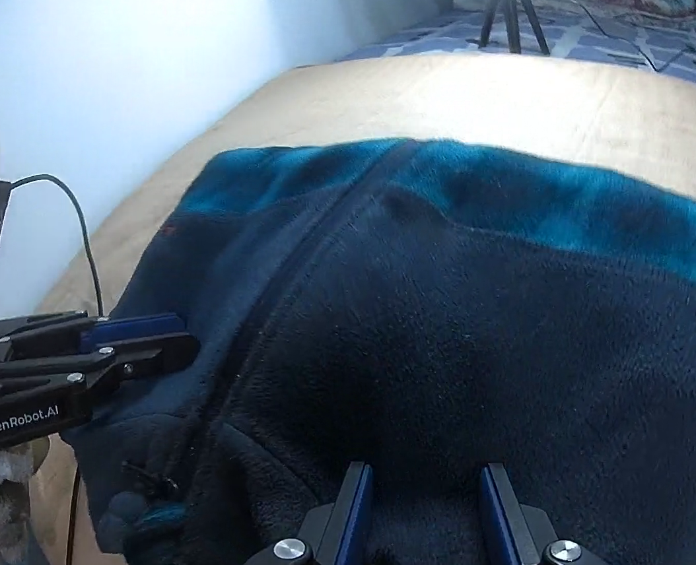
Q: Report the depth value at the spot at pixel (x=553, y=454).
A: ~9.3 centimetres
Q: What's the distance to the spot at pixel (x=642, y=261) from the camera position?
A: ~11.5 centimetres
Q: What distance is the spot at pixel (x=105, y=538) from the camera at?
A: ~11.4 centimetres
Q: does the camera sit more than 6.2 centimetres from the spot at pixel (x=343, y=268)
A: yep
